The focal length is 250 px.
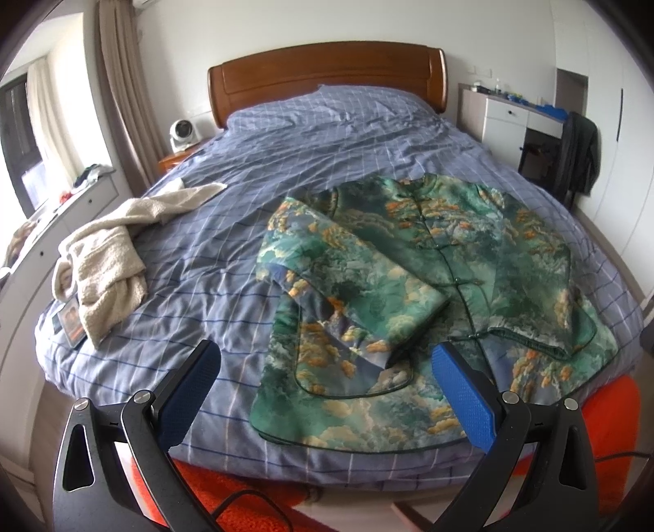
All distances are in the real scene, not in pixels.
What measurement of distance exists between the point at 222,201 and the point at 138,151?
1.766 m

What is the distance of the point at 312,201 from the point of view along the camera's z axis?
532 mm

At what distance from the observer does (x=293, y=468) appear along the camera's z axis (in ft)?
0.714

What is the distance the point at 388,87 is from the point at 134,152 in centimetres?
203.9

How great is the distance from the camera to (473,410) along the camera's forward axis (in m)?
0.066

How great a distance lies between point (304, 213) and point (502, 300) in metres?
0.357

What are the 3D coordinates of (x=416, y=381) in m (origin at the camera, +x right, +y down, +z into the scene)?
(0.102, 0.120, 0.246)

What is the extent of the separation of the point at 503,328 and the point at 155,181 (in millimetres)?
2443

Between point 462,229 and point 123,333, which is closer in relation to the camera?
point 123,333

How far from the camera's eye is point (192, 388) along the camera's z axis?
80 mm

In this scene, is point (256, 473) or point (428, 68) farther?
point (428, 68)

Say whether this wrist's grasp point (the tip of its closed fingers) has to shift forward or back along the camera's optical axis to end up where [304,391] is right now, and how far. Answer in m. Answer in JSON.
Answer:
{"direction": "forward", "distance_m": 0.115}

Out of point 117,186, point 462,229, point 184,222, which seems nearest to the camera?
point 462,229

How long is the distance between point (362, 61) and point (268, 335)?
1.818m

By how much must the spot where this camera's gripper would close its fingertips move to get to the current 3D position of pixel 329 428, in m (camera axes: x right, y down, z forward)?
(0.006, 0.118, 0.084)

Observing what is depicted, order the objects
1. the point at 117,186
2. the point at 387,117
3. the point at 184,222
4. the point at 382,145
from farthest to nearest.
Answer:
the point at 117,186 > the point at 387,117 > the point at 382,145 > the point at 184,222

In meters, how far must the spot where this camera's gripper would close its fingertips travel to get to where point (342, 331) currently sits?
0.162

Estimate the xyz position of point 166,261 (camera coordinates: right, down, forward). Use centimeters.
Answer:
(-34.4, -2.4, 47.2)

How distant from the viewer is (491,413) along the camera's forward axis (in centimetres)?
5.6

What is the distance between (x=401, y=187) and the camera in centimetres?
53.8

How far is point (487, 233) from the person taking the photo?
1.333ft

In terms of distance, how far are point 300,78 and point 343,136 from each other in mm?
864

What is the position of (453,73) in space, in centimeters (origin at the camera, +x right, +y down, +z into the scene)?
(97.5, -150.2, 127.2)

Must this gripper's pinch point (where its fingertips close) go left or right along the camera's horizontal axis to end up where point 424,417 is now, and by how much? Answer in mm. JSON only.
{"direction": "right", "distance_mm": 104}

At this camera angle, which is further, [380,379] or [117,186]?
[117,186]

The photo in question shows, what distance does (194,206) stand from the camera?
60.8 cm

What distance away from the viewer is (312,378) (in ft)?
0.842
